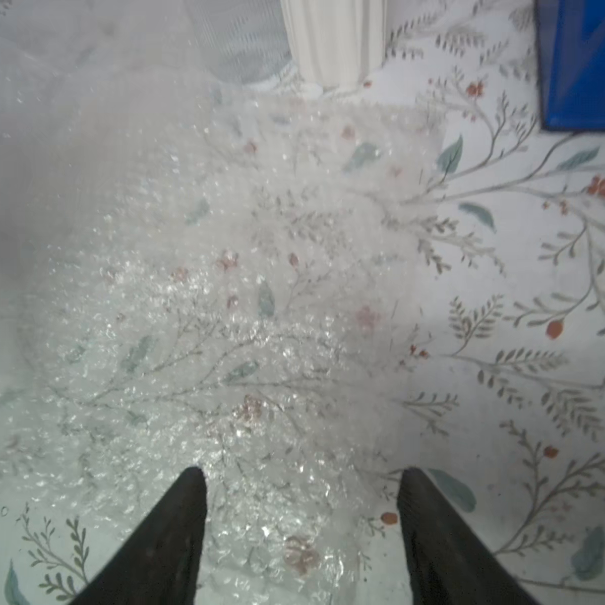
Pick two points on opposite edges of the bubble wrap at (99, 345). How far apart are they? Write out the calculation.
True size ≈ 35.4 cm
Opposite edges: (71, 510), (147, 69)
Size in the image = √((147 − 71)² + (510 − 69)²) = 448 px
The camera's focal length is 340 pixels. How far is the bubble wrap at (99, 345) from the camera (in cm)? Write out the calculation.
Distance from the camera = focal length × true size / size in the image = 340 × 35.4 / 448 = 26.9 cm
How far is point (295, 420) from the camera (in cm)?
19.9
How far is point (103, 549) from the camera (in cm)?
19.5
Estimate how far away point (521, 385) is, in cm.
18.3
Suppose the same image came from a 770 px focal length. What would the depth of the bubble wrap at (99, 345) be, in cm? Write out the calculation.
Distance from the camera = focal length × true size / size in the image = 770 × 35.4 / 448 = 60.8 cm
